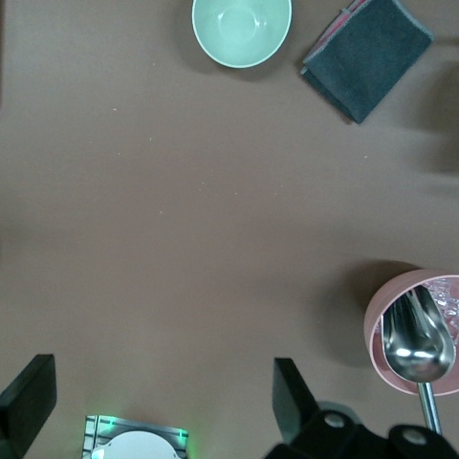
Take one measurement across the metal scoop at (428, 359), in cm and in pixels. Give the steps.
Real size ≈ 9.0 cm
Edges: (398, 375), (454, 347)
Apparent size = √((454 - 398)² + (375 - 347)²) = 63 px
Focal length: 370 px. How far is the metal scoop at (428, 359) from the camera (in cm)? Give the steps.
Distance = focal length × real size / apparent size = 370 × 9.0 / 63 = 52.9 cm
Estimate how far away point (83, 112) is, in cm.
53.6
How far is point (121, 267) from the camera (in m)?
0.61
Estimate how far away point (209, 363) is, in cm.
65.6
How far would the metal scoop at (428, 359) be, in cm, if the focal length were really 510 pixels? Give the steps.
Distance = focal length × real size / apparent size = 510 × 9.0 / 63 = 72.9 cm
